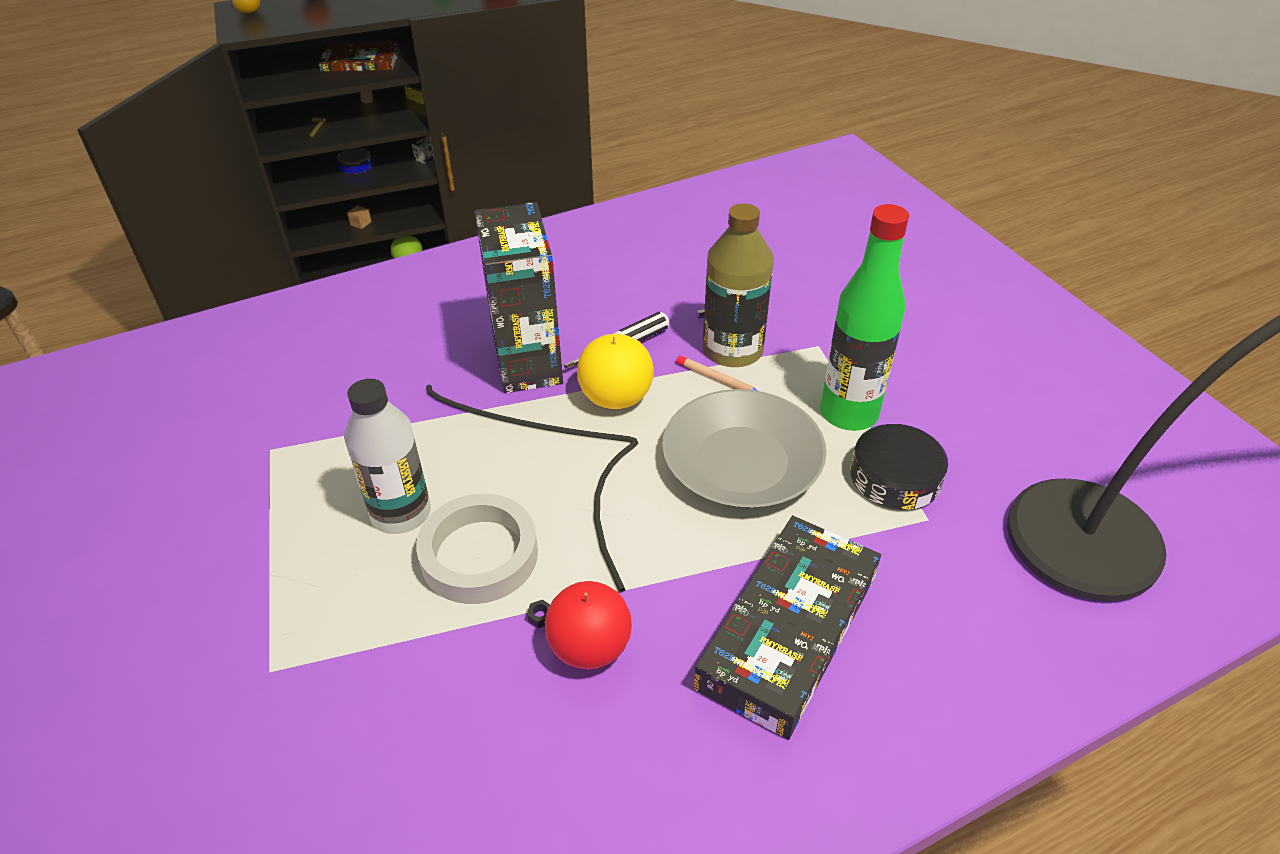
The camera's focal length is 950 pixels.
1. Could you check which is nearer to the camera, the can at <898, 466> or the box at <787, 626>?
box
2. From where the camera sits, does the surface at <979, 540> lie nearer than the surface at <693, 329>? Write 1 for yes and 0 for no.
1
3. If you measured straight from the can at <898, 466> to the box at <787, 626> with a ruler, what would you get? Use inches. Digits only.
8.2
4. What's the distance between the surface at <63, 478> and the bottle at <867, 327>? Use inches. Digits only.
30.3
5. i need the depth for the surface at <63, 478>
Use inches. Digits only.
35.6
